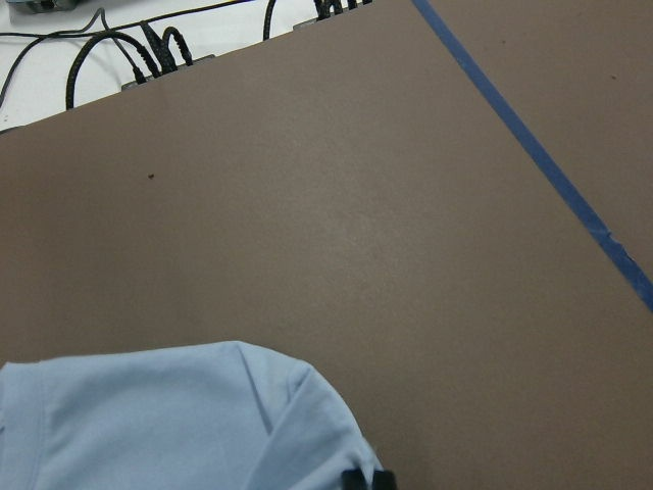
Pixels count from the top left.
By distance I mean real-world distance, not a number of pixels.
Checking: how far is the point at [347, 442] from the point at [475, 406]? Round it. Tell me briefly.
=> Approximately 7 cm.
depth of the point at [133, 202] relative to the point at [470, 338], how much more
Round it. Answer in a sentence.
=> It's 5 cm deeper.
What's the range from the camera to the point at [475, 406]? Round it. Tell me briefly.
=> Somewhere near 22 cm.
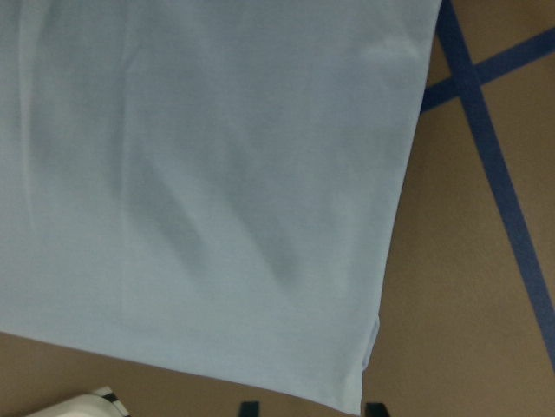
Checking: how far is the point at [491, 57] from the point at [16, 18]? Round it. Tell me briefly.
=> Approximately 23 cm.
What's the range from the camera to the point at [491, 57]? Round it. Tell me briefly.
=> Somewhere near 18 cm.
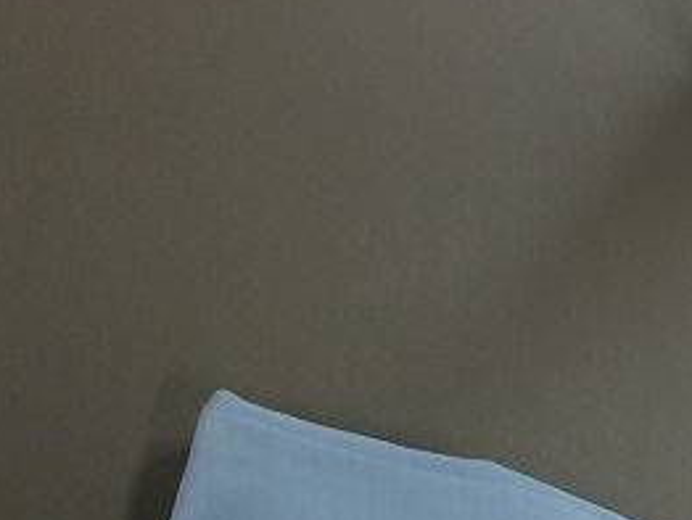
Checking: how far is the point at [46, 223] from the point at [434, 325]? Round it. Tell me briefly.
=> Approximately 9 cm.
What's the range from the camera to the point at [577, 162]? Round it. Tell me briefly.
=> Somewhere near 34 cm.
